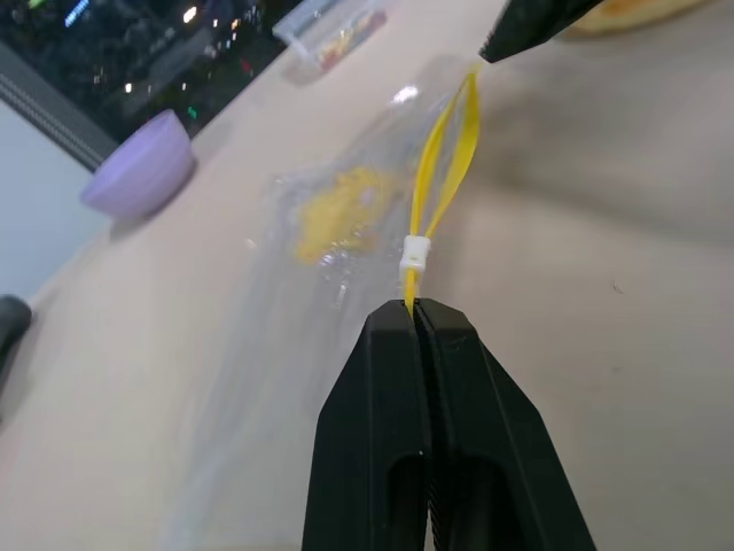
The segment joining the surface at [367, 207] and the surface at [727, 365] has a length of 15.4 cm.
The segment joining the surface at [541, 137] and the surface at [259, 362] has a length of 15.4 cm.
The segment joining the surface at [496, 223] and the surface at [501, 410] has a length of 11.8 cm.
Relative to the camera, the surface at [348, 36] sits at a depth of 43.1 cm.
